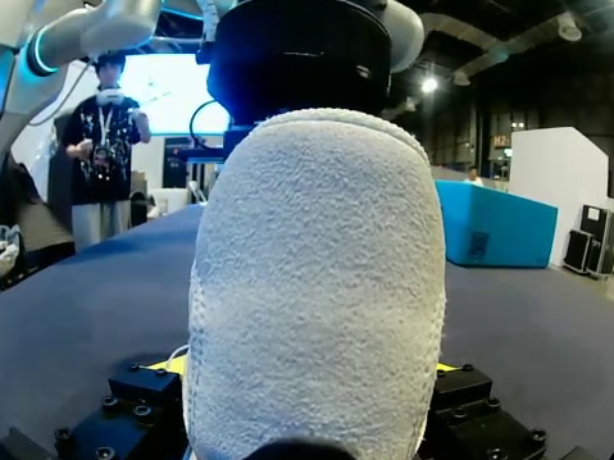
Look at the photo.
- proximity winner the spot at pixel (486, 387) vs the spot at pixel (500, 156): The spot at pixel (486, 387)
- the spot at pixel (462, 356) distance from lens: 0.17 metres
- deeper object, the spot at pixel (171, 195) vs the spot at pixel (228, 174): The spot at pixel (171, 195)
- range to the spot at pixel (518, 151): 4.22 metres
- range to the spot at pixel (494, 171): 5.05 metres
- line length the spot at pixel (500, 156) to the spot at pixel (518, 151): 0.60 metres
